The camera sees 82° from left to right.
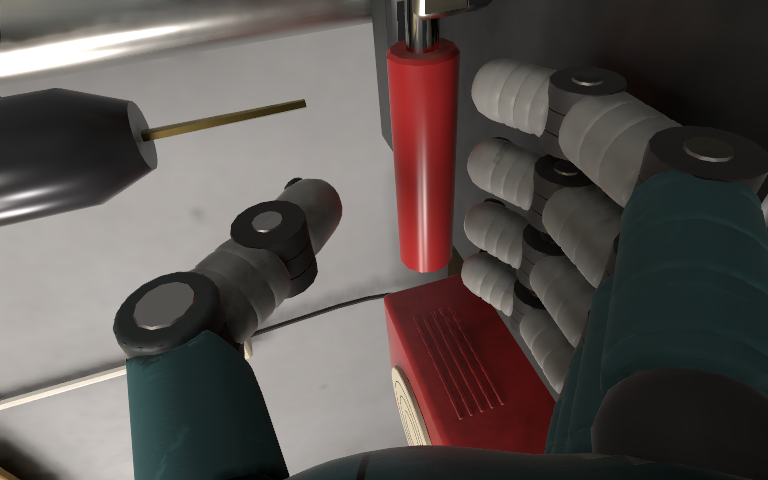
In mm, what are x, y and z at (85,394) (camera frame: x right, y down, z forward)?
(-492, 255, 735)

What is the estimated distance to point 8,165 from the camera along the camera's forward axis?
0.437ft

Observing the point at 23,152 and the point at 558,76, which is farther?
the point at 23,152

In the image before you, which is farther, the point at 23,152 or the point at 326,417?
the point at 326,417

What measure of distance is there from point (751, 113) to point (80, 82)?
0.548 m

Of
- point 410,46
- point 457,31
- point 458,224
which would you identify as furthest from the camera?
point 458,224

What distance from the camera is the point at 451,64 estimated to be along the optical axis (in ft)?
0.416

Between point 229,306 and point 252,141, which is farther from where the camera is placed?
point 252,141

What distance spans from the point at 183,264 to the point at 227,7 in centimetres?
43.7

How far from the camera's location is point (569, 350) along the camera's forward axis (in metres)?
0.127

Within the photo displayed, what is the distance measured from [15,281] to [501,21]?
67.4 centimetres

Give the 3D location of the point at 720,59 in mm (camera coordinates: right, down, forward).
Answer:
(64, -34, 84)

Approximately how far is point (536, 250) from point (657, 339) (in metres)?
0.078

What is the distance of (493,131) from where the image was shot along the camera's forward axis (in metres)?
0.179

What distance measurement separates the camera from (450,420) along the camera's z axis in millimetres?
462

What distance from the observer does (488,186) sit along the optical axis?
0.420 feet

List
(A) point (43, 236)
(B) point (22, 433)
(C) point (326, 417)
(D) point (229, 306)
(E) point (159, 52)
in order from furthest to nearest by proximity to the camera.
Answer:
(C) point (326, 417) → (B) point (22, 433) → (A) point (43, 236) → (E) point (159, 52) → (D) point (229, 306)

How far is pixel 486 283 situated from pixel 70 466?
1.019 meters

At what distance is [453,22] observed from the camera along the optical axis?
0.188 meters

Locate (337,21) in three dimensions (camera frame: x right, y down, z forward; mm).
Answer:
(-32, -152, 311)

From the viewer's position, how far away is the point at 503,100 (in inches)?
4.30

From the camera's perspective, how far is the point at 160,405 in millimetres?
81

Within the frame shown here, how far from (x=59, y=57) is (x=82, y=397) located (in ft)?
2.188
